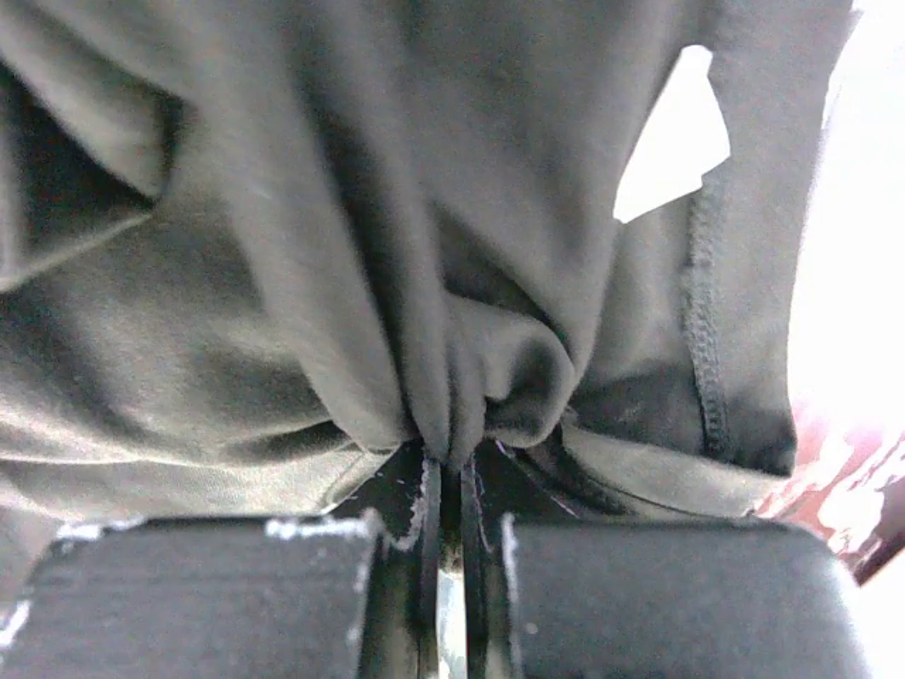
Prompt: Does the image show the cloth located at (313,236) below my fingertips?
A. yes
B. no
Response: B

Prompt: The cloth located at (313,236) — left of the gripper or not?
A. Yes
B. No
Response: A

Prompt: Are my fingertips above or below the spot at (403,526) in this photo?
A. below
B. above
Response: B

